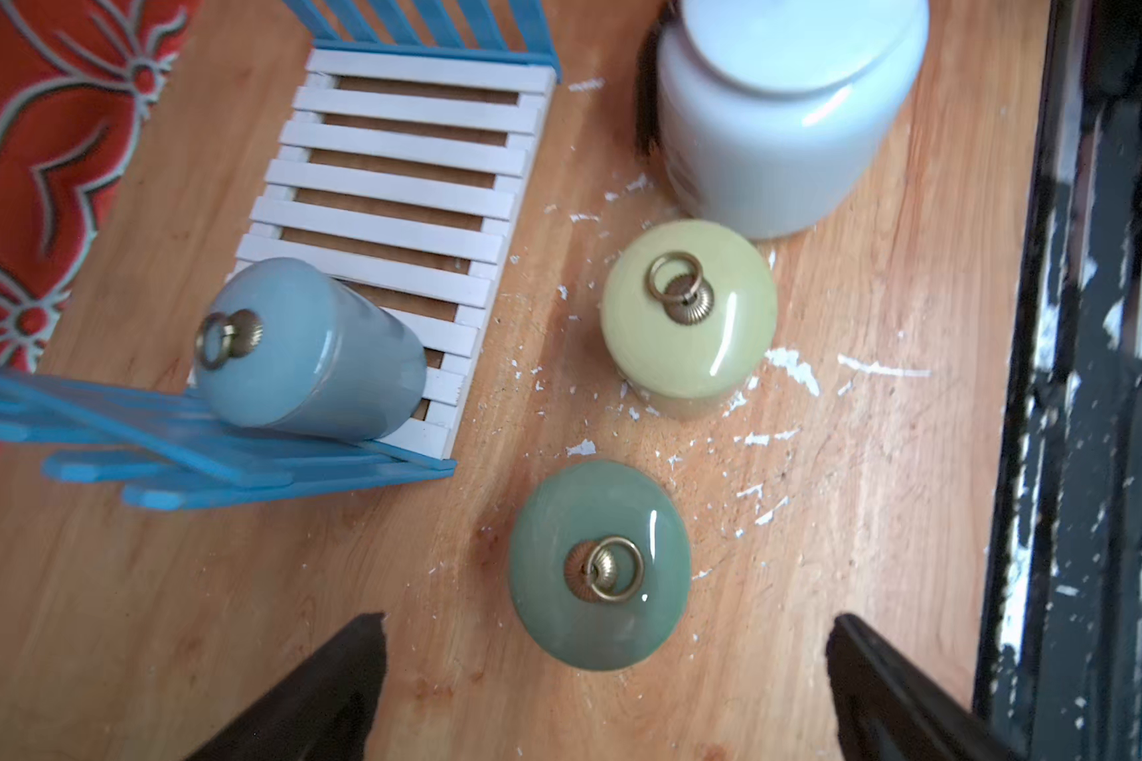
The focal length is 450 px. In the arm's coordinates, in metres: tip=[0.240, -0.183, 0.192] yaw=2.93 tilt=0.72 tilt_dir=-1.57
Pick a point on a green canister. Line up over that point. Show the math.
Green canister: at (599, 545)
Going straight down, the gripper lands at: (639, 569)
Error right in the image ≈ -0.015 m
Error up in the image ≈ 0.009 m
Image right, in the arm's axes = (cos(yaw), sin(yaw)) = (cos(2.93), sin(2.93)) = (-0.978, 0.210)
Image up, in the arm's axes = (-sin(yaw), cos(yaw)) = (-0.210, -0.978)
Move = error right · image right + error up · image up = -0.015 · (-0.978, 0.210) + 0.009 · (-0.210, -0.978) = (0.013, -0.012) m
Goal = tip + move = (0.240, -0.183) + (0.013, -0.012) = (0.253, -0.195) m
Length of the move = √(0.013² + (-0.012)²) = 0.018 m
Already lined up (within 0.02 m)? 0.018 < 0.02, so yes
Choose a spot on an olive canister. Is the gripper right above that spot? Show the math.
Olive canister: at (692, 296)
Going straight down, the gripper lands at: (639, 569)
Error right in the image ≈ 0.026 m
Error up in the image ≈ 0.105 m
Image right, in the arm's axes = (cos(yaw), sin(yaw)) = (cos(2.93), sin(2.93)) = (-0.978, 0.210)
Image up, in the arm's axes = (-sin(yaw), cos(yaw)) = (-0.210, -0.978)
Move = error right · image right + error up · image up = 0.026 · (-0.978, 0.210) + 0.105 · (-0.210, -0.978) = (-0.047, -0.097) m
Goal = tip + move = (0.240, -0.183) + (-0.047, -0.097) = (0.193, -0.280) m
Length of the move = √((-0.047)² + (-0.097)²) = 0.108 m
Lined up (within 0.02 m)? 0.108 ≥ 0.02, so no
